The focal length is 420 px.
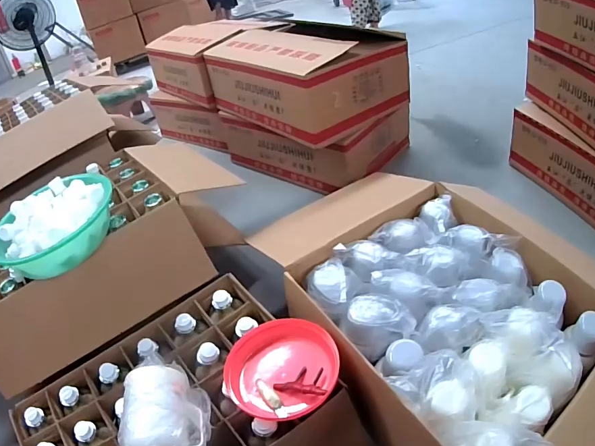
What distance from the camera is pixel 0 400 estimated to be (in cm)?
94.5

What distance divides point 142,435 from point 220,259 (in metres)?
0.906

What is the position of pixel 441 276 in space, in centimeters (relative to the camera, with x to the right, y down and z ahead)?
(34.7, 12.0, 94.3)

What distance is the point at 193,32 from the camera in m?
2.052

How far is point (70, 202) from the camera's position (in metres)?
0.957

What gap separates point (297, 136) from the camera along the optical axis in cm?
147.4

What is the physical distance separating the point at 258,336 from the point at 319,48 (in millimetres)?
995

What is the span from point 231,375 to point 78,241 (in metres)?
0.452

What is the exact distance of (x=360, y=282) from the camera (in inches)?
37.60

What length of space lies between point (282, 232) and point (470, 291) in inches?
20.75

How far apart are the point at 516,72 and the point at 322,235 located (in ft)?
8.319

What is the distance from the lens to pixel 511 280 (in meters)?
0.909

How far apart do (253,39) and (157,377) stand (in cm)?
140.6

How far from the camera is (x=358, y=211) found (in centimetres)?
111.0

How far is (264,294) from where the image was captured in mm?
1225

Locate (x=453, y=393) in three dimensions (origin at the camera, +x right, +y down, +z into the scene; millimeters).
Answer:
(301, 304, 683)

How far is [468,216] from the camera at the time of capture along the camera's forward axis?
3.751 ft

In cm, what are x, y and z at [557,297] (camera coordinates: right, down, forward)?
(61.8, 15.7, 81.8)
